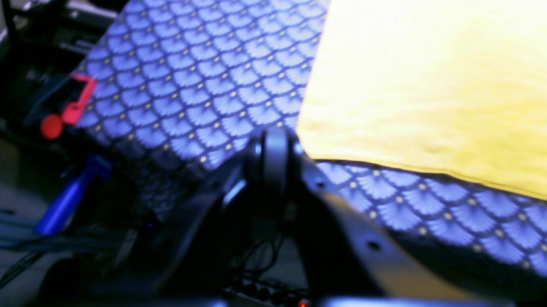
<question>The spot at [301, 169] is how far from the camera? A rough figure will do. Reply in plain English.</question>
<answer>Somewhere near 10 centimetres.</answer>
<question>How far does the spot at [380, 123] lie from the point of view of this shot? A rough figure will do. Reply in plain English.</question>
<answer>That's 26 centimetres.</answer>
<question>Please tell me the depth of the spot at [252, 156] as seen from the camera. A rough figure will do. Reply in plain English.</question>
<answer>Close to 10 centimetres.</answer>
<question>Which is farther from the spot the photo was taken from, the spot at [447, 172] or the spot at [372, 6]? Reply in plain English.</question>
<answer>Probably the spot at [372, 6].</answer>
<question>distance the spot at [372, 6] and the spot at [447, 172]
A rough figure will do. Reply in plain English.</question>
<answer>I'd say 22 centimetres.</answer>
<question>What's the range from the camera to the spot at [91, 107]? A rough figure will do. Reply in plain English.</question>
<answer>That's 28 centimetres.</answer>
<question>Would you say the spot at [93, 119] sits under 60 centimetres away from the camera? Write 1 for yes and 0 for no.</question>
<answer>1</answer>
